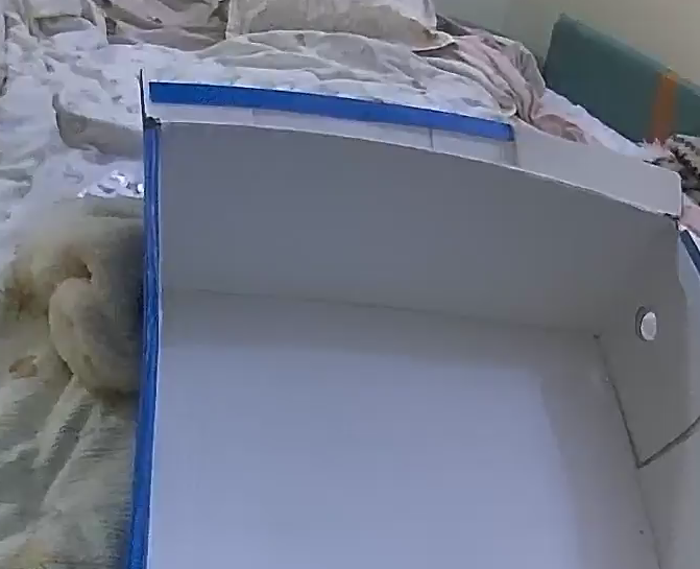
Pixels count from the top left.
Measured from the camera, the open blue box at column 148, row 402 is twenty centimetres away.
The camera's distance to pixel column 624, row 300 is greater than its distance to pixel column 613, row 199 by seven centimetres.
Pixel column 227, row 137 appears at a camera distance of thirty-one centimetres.
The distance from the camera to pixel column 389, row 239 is thirty-eight centimetres.
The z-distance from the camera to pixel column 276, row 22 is one hundred nineteen centimetres.
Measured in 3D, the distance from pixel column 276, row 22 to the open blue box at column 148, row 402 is one hundred thirteen centimetres.
